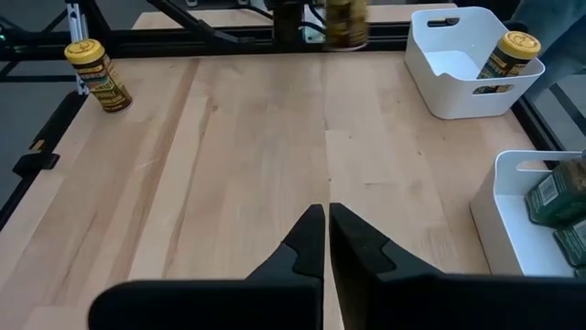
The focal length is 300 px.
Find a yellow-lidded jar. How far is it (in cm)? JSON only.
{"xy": [86, 55], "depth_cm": 41.8}
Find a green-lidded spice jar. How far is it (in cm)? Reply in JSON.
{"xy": [556, 197], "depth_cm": 31.7}
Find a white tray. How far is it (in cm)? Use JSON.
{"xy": [534, 248], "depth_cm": 33.3}
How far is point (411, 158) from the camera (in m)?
0.420
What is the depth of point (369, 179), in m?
0.401
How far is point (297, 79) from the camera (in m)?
0.536
